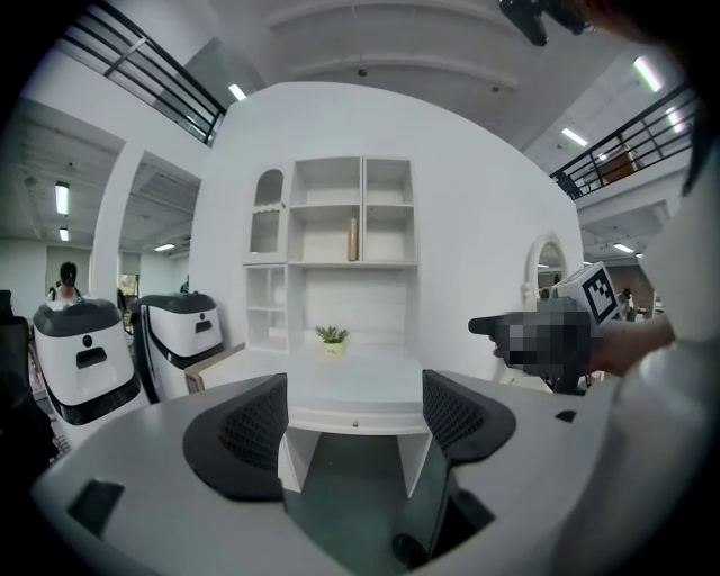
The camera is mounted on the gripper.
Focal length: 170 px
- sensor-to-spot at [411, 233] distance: 91.3 cm.
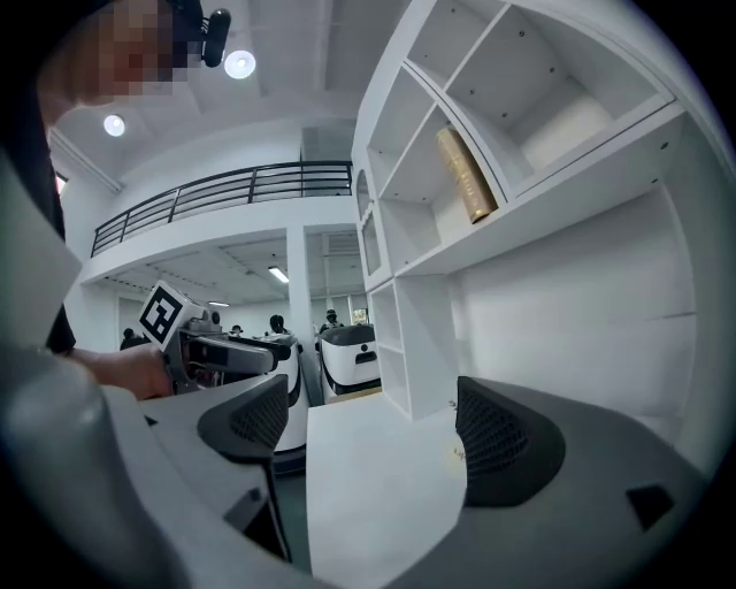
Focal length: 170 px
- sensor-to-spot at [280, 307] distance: 526.9 cm.
